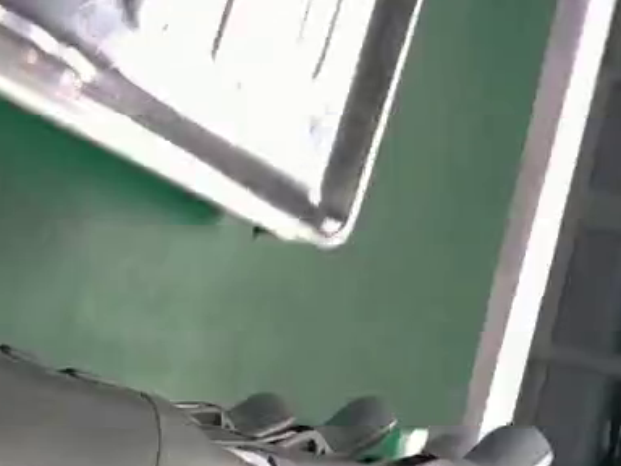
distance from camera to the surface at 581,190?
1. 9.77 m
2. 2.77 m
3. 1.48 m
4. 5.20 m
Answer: 2
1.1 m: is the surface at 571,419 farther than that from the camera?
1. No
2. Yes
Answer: 2
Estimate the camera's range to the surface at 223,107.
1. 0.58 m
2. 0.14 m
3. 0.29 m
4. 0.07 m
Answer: 3
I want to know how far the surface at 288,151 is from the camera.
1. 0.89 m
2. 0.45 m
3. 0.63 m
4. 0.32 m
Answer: 4
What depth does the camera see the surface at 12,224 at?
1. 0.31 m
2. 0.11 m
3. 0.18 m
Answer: 1
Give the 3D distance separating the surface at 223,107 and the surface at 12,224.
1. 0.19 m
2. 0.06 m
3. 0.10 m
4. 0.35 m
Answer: 3
